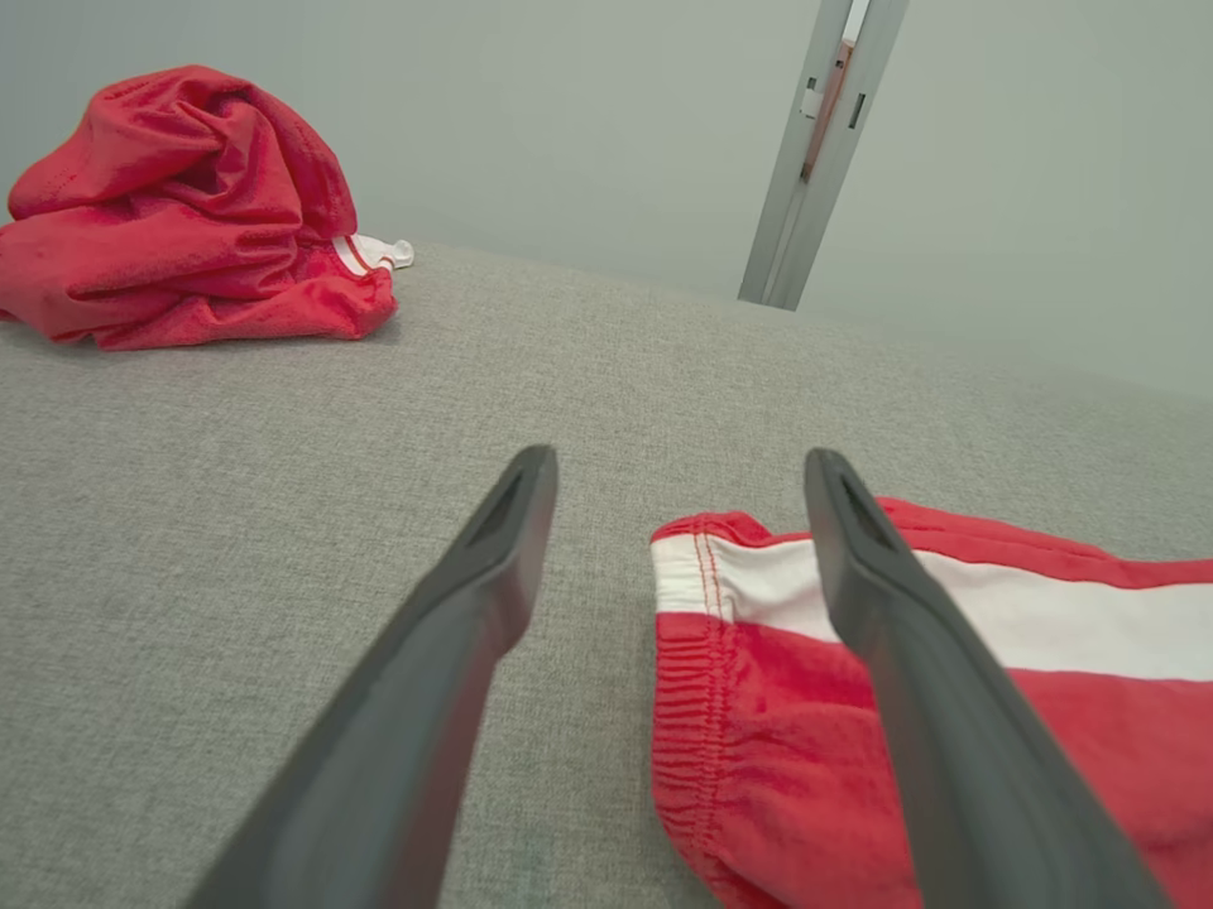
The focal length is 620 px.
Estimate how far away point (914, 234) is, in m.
0.746
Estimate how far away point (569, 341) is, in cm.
34.9
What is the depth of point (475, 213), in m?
0.735
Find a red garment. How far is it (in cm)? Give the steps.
Position in the image: (175, 244)
Edge pixels: (170, 69), (184, 343)
Apparent size = sqrt((184 - 170)^2 + (343 - 69)^2) = 274 px
Actual size: about 12.9 cm
Distance from the camera = focal length * actual size / apparent size = 620 * 12.9 / 274 = 29.2 cm
